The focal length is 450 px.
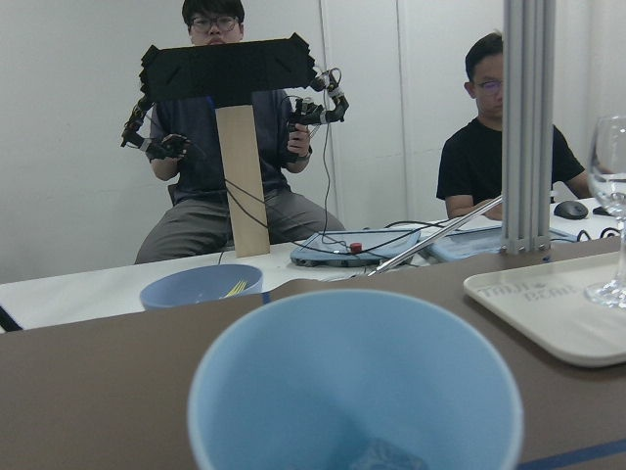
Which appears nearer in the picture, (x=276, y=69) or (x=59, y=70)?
(x=276, y=69)

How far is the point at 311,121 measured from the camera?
1334mm

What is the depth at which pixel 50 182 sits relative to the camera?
2267 millimetres

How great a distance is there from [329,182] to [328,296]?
234.2 centimetres

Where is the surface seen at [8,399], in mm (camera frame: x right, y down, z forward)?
(-291, 155, 431)

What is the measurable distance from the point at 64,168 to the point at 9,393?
2113 mm

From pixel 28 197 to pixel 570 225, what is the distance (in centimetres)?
235.9

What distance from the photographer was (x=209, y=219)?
1480 mm

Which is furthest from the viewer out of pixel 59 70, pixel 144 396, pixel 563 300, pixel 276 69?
pixel 59 70

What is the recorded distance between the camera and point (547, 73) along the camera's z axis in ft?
2.08

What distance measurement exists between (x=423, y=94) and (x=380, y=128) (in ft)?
0.99

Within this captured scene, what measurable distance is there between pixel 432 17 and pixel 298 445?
104.08 inches

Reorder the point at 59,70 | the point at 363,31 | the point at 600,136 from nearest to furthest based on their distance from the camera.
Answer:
the point at 600,136 < the point at 59,70 < the point at 363,31

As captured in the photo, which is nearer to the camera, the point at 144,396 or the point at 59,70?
the point at 144,396

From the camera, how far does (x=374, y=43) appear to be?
7.933ft

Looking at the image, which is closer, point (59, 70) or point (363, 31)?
point (59, 70)

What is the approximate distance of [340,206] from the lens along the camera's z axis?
2.59 metres

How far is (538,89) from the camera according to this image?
63.4cm

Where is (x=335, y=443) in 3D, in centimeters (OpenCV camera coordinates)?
(1.2, 10.6, 23.4)

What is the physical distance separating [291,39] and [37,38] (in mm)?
1639

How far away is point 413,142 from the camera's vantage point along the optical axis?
101.80 inches

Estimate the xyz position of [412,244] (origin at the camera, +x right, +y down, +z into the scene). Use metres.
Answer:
(0.232, 0.016, 1.071)

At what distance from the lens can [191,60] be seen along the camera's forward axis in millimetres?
1106
